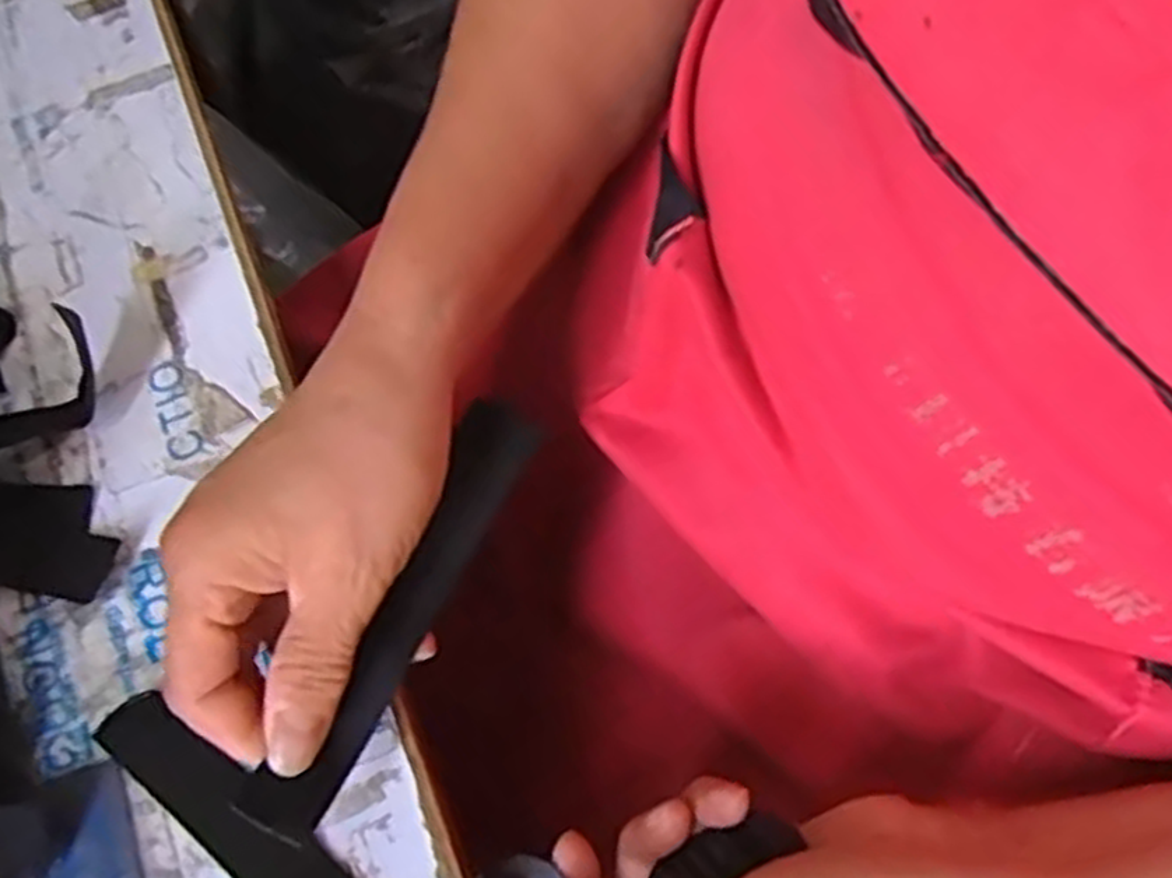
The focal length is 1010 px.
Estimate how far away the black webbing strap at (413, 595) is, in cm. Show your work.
Opposite edges: (516, 408), (267, 827)
Real span ≈ 14.9 cm
Span in pixels = √((516 - 267)² + (827 - 408)²) = 487 px
Depth = focal length · real span / span in pixels = 1010 · 14.9 / 487 = 30.9 cm
